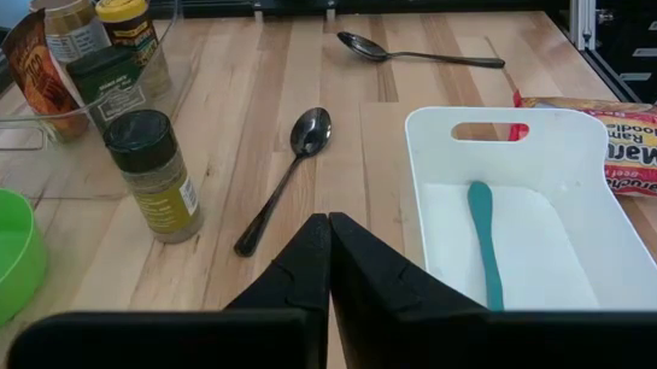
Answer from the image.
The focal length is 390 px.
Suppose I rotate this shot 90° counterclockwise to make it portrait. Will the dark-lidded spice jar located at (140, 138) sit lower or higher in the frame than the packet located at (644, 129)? lower
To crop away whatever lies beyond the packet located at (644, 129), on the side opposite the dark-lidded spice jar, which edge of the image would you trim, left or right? right
